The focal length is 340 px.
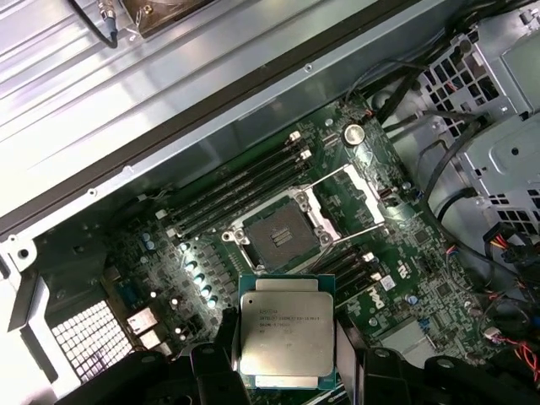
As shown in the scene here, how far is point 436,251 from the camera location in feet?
1.102

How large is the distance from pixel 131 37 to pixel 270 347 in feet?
1.159

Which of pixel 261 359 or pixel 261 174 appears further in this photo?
pixel 261 174

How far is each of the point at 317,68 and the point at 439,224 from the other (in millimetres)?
219

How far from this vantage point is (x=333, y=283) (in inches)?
6.20

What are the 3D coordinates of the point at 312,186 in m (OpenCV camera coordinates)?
(0.044, -0.022, 0.333)

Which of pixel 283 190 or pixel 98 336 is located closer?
pixel 98 336

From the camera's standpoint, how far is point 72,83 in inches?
13.96

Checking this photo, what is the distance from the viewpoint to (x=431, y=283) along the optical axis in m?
0.335

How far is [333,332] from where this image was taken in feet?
0.480

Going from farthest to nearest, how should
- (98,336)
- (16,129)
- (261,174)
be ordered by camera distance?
(16,129), (261,174), (98,336)

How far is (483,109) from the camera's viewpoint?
287 millimetres

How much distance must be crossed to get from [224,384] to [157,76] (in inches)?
13.57

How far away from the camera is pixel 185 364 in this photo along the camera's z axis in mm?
107

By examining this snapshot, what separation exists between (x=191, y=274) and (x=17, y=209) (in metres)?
0.173

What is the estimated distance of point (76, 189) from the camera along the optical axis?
7.10 inches

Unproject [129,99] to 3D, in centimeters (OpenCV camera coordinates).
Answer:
(-14.8, -11.6, 35.5)

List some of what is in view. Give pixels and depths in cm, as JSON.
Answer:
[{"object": "cpu cover", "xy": [348, 195], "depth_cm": 33.4}]
